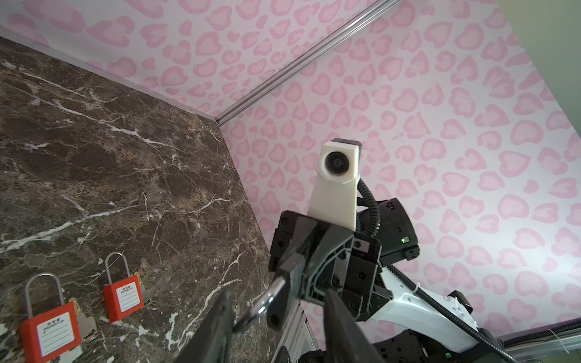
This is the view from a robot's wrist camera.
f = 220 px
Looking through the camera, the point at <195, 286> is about 43.4 cm away.
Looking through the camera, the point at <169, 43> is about 48.6 cm away.
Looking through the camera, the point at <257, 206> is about 87.8 cm away.
